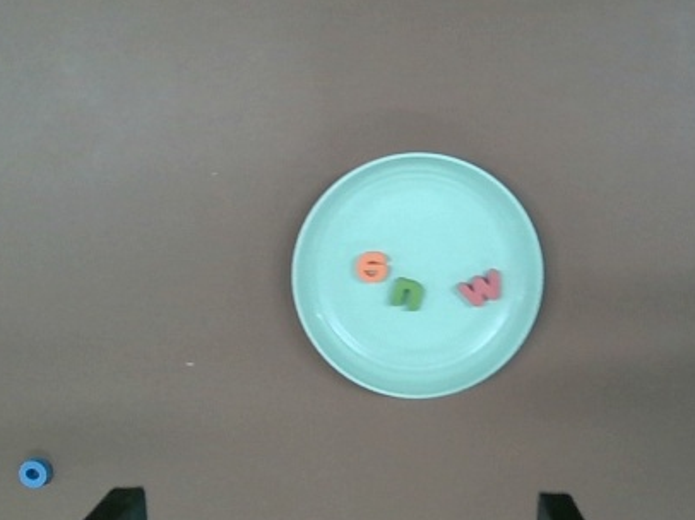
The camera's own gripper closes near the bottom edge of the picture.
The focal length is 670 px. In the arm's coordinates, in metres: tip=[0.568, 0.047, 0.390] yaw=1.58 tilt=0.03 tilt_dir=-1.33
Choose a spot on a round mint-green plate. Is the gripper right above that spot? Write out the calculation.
Round mint-green plate: pixel (445, 221)
Spot straight below the gripper: (385, 281)
Gap right in the picture: about 0.049 m
Gap up in the picture: about 0.049 m
Picture right, in the arm's axes = (cos(yaw), sin(yaw)) = (cos(1.58), sin(1.58)) = (-0.009, 1.000)
Picture up, in the arm's axes = (-sin(yaw), cos(yaw)) = (-1.000, -0.009)
Move = gap right * picture right + gap up * picture up = 0.049 * (-0.009, 1.000) + 0.049 * (-1.000, -0.009) = (-0.049, 0.049) m
Goal = tip + move = (0.568, 0.047) + (-0.049, 0.049) = (0.519, 0.096) m
Distance to move = sqrt((-0.049)^2 + 0.049^2) = 0.069 m
Lined up (within 0.02 m)? 0.069 >= 0.02, so no
